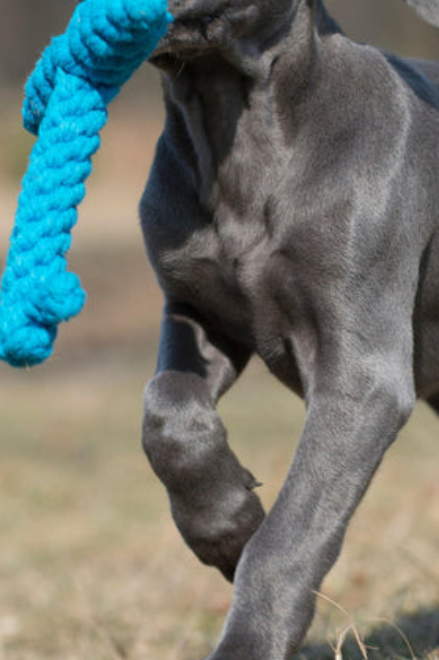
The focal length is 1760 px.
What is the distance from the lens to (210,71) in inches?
142

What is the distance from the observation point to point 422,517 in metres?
6.70

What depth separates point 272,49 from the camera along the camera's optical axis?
3.60 m

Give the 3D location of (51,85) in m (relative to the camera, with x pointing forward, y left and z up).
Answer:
(3.54, 0.34, 0.49)

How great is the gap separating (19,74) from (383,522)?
97.5 feet

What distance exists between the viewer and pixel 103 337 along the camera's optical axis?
12.8 meters

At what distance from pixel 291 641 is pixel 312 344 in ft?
2.00

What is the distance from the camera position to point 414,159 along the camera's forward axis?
3709mm

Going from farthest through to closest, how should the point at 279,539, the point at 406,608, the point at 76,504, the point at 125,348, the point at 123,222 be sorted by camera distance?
the point at 123,222, the point at 125,348, the point at 76,504, the point at 406,608, the point at 279,539

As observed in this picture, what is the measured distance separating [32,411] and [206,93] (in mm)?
6541

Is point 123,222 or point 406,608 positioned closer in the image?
point 406,608

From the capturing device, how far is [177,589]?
232 inches

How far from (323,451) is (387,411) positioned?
164 millimetres

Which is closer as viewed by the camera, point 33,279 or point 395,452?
point 33,279

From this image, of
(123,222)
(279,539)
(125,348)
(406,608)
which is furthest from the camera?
(123,222)

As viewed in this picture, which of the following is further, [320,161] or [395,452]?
[395,452]

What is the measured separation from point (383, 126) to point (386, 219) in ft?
0.77

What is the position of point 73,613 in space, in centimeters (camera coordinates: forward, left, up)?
(574, 47, -91)

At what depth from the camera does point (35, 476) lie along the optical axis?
811cm

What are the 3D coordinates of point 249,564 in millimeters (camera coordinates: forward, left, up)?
(3293, -56, -434)

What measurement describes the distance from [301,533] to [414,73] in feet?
4.01

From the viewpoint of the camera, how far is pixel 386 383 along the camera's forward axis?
3456 mm

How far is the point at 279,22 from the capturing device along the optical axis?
3.60m
